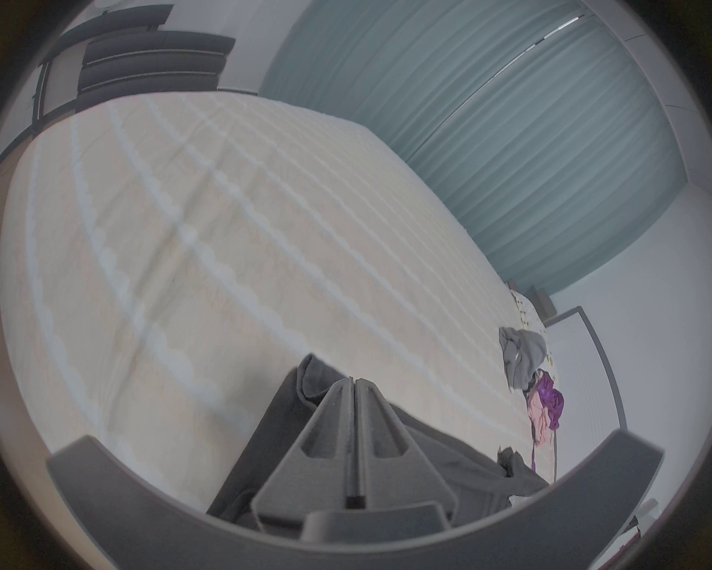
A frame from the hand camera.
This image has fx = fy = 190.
- Distance of the spot at pixel (249,438) from the lens? [centimeters] Round it. Spell it out.
- ten centimetres
- Distance from the spot at pixel (249,438) to the spot at pixel (454,158)? [centimeters] Round it. Spell it out.
- one hundred sixty centimetres
- Work out how far the spot at pixel (431,183) is from the camera's viewpoint. [centimeters] Round it. Spell it out.
- one hundred twenty-six centimetres
- How far away does the spot at pixel (526,302) sit from the point where this was shot? [centimeters] Round it. Spell it out.
- one hundred six centimetres
- Taking 200 centimetres as the threshold, is the spot at pixel (454,158) beyond it from the camera?
- no
- Estimate the distance from the camera to the spot at pixel (330,287). [centimeters] Round it. Spell it out.
- twenty-two centimetres
- Checking: how far is the spot at pixel (396,358) from my camera right now? [centimeters] Round it. Spell it out.
- twenty-three centimetres
